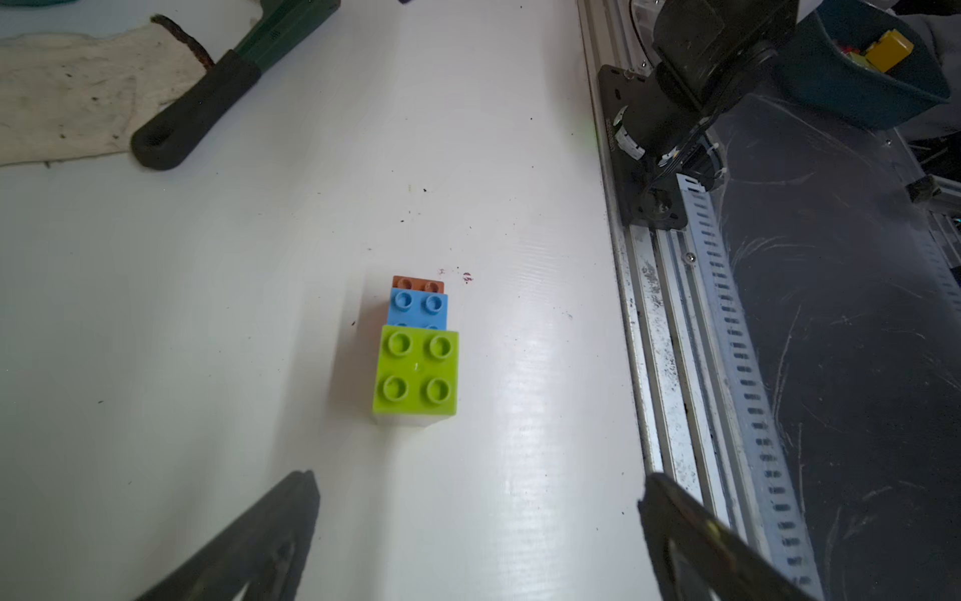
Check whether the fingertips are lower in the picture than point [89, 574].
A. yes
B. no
B.
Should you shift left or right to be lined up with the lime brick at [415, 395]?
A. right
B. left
B.
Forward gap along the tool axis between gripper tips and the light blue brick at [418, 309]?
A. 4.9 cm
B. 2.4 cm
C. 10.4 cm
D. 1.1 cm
C.
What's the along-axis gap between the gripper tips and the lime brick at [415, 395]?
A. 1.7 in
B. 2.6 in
A.
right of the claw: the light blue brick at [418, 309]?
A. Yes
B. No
B.
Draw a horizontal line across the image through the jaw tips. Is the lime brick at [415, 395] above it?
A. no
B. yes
B.
